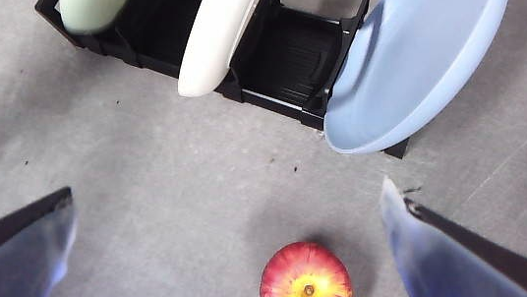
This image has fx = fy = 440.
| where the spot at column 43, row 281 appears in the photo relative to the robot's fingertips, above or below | Below |
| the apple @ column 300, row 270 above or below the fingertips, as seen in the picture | Below |
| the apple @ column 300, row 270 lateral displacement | Right: 13 mm |
